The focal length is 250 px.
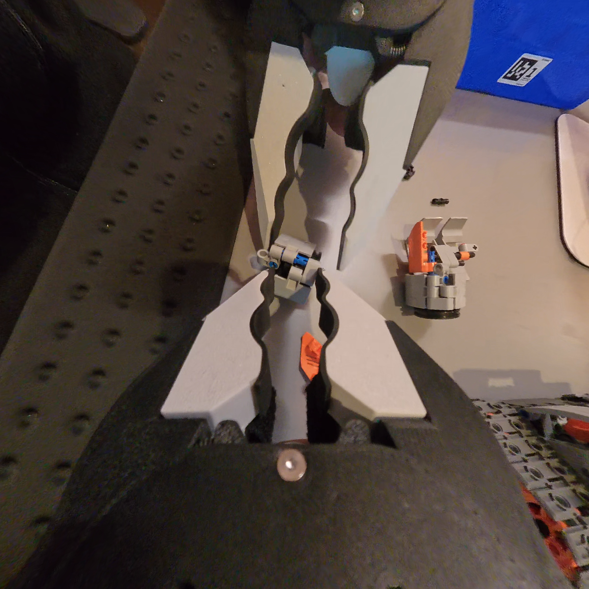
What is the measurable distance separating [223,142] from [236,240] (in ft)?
0.24

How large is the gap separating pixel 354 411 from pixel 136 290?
13.9 cm

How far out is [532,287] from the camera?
0.798 ft

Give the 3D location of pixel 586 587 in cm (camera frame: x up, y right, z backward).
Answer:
(-12.0, 11.9, -10.1)

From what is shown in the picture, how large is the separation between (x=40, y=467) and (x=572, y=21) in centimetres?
51.8

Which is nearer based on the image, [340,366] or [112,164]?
[340,366]

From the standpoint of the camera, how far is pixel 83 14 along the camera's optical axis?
0.19 metres

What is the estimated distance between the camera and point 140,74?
18.2 cm

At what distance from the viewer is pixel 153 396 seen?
2.60 inches

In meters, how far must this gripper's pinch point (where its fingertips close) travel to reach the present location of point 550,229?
0.31

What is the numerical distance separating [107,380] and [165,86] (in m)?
0.21

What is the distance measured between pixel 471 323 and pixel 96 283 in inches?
11.06

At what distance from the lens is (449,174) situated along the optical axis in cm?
25.7

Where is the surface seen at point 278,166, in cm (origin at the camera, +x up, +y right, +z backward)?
(6.9, -0.9, -13.3)

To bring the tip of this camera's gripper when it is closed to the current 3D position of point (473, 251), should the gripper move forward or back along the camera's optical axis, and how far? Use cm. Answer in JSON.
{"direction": "forward", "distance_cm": 7.7}

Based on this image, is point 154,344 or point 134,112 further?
point 134,112

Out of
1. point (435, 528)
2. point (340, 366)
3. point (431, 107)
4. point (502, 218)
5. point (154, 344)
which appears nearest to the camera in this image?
point (435, 528)

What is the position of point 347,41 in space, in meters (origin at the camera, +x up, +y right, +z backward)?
(0.119, 0.025, -0.117)

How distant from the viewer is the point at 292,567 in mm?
38

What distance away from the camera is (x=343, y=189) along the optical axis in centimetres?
22.2

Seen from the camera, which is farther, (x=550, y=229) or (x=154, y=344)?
(x=550, y=229)

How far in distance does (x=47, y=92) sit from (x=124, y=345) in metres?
0.17

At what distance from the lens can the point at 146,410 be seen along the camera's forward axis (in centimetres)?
6.3

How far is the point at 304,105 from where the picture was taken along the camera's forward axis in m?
0.12

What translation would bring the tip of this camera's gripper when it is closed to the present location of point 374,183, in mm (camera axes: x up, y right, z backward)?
(42, 41, 24)

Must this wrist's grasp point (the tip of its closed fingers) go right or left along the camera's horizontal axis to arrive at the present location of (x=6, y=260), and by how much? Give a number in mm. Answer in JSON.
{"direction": "left", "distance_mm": 173}

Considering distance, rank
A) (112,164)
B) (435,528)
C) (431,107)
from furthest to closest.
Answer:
(112,164) > (431,107) > (435,528)
